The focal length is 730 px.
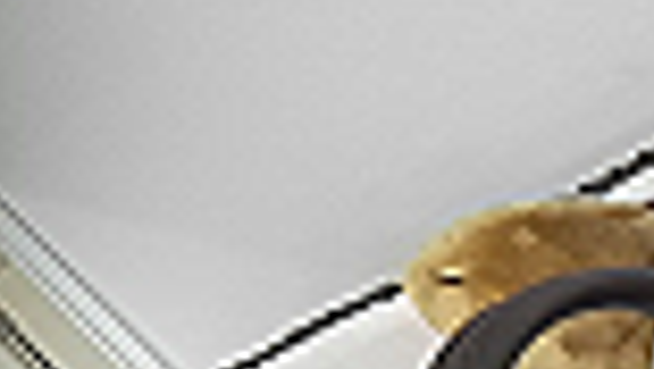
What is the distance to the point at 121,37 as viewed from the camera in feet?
3.059

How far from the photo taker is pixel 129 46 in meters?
0.934

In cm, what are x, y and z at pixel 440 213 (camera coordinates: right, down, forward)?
(12.5, 3.2, 82.3)

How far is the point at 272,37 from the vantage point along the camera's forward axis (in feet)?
2.578

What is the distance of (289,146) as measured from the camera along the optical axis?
89.0 centimetres

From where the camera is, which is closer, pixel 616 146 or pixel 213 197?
pixel 616 146

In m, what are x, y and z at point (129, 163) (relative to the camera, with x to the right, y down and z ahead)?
(-0.305, -0.033, 1.122)

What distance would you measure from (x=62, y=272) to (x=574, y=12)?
127.1 centimetres

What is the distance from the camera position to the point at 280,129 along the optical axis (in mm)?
876

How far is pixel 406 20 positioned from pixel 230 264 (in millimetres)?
592

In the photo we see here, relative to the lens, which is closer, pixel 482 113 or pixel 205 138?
pixel 482 113

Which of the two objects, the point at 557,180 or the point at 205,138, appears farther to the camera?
the point at 205,138

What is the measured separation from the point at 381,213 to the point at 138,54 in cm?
37.3

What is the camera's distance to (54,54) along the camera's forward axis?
3.426 feet

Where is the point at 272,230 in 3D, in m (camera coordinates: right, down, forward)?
(-0.077, 0.063, 1.025)

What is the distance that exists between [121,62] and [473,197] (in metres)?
0.503

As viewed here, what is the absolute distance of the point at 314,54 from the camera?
768mm

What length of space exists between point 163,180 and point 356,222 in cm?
34.5

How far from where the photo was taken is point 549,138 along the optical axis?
2.221 ft

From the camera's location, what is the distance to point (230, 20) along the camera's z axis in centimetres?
80.2

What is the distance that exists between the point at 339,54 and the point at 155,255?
664 mm
